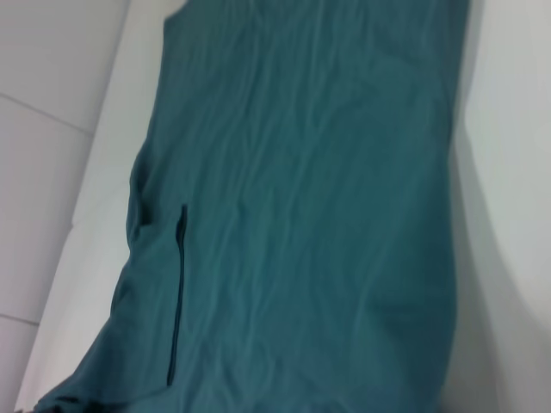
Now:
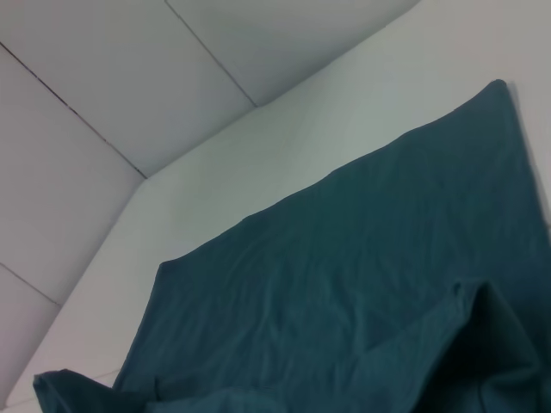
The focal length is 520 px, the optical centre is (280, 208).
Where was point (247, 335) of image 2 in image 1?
[254, 72]
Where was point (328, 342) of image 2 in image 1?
[327, 39]
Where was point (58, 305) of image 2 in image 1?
[90, 134]
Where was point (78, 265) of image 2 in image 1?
[98, 95]
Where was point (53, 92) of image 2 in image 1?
out of view
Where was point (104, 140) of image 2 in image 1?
out of view
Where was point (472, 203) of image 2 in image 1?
out of view
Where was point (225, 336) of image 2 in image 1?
[236, 84]
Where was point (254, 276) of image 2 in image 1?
[251, 22]
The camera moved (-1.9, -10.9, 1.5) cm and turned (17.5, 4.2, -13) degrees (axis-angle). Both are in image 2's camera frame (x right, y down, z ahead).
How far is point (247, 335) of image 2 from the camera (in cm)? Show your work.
In image 1: (254, 72)
Lens distortion: small
With the camera's turn undone = (254, 72) rotated by (-17.5, -4.2, 13) degrees = (230, 226)
Shift in y = 226 − 335 = -109 px
Pixels from centre = 226 − 208 = 18 px
Depth = (focal length × move down − pixels from centre × move ahead) ÷ shift = (520 × (-10.9) − 18 × 1.5) ÷ (-109) = (-5668 − 27) ÷ (-109) = -5695 ÷ (-109) = 52.2 cm
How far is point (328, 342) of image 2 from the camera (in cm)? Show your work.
In image 1: (327, 39)
Lens distortion: small
With the camera's turn undone = (327, 39) rotated by (-17.5, -4.2, 13) degrees = (305, 212)
Shift in y = 212 − 342 = -130 px
Pixels from centre = 212 − 208 = 4 px
Depth = (focal length × move down − pixels from centre × move ahead) ÷ shift = (520 × (-10.9) − 4 × 1.5) ÷ (-130) = (-5668 − 6) ÷ (-130) = -5674 ÷ (-130) = 43.6 cm
